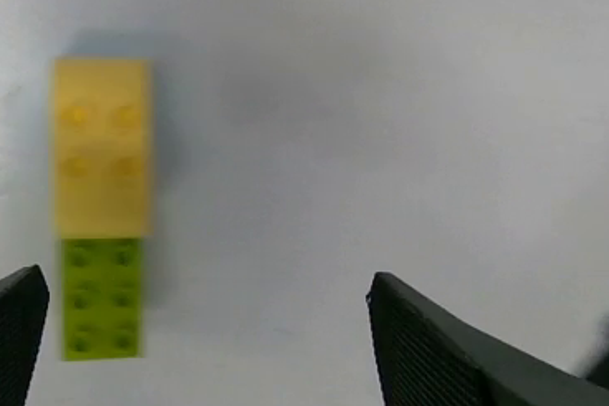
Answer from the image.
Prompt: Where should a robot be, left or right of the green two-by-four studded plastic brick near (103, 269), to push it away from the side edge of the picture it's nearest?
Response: left

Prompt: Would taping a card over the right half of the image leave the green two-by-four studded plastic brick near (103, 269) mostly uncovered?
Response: yes

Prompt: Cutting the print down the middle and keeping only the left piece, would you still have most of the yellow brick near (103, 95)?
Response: yes

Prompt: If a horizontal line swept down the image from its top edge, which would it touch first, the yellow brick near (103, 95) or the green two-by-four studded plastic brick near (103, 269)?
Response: the yellow brick

